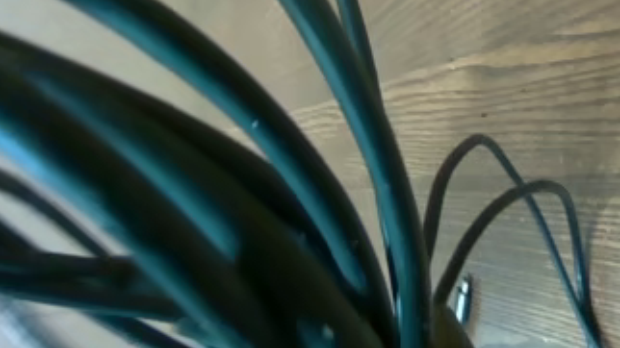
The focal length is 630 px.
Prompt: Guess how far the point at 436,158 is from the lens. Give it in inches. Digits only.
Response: 16.2

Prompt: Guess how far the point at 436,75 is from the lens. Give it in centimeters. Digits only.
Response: 40.1

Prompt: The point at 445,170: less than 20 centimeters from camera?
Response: no

